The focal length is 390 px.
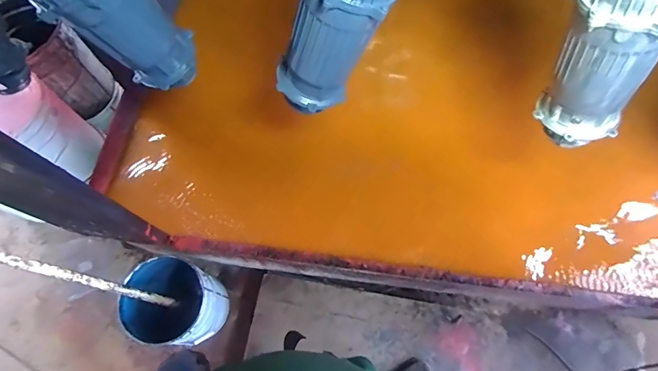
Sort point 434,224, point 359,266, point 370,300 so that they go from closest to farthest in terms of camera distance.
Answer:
point 359,266
point 434,224
point 370,300

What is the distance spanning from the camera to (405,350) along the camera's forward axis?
1465 millimetres

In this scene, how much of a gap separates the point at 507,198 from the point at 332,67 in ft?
2.537

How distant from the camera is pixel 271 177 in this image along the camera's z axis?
1.258m

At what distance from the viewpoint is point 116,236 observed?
110.2 cm

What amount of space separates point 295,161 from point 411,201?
1.289 ft

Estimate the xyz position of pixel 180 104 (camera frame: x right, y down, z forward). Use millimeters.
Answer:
(-476, -261, 1262)

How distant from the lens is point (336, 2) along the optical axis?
54.9cm

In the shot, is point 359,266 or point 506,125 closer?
point 359,266

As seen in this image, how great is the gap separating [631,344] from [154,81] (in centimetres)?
192.1

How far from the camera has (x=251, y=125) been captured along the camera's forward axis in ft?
4.095

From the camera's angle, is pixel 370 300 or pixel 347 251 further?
pixel 370 300

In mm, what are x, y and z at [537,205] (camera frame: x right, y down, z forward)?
(620, 60, 1167)

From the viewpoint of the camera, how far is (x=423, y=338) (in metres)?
1.475

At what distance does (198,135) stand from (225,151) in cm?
10.1

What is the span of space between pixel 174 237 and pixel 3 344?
1023 millimetres

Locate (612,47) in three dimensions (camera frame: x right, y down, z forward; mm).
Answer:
(407, -198, 565)

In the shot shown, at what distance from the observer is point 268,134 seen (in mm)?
1249

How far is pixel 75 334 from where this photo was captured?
1.623 meters

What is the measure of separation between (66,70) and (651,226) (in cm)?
208.0

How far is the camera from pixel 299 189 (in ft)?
4.157

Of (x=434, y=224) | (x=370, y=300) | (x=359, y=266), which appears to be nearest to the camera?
(x=359, y=266)

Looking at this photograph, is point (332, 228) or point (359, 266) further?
point (332, 228)
